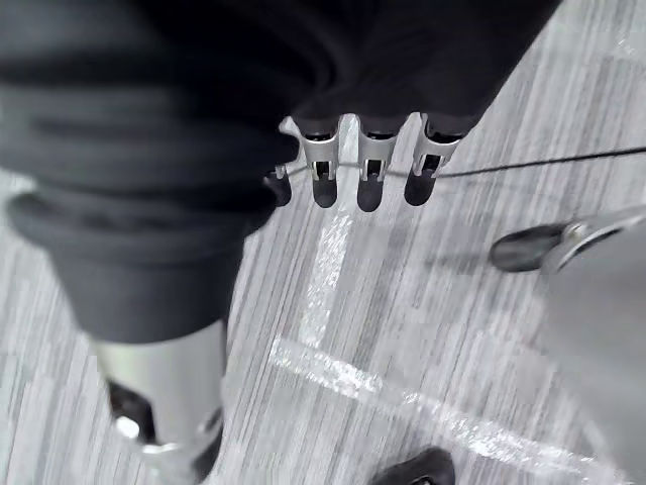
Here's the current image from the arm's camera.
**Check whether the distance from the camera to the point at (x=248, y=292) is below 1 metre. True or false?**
True

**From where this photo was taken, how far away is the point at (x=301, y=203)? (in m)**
0.602 metres, roughly.

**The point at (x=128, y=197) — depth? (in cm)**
The camera is 5.0 centimetres from the point at (x=128, y=197).

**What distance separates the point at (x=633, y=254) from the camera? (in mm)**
163 millimetres, roughly.

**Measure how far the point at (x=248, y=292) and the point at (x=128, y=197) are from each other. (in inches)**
My estimate is 23.4 inches.

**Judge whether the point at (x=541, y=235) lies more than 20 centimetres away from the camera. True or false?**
True

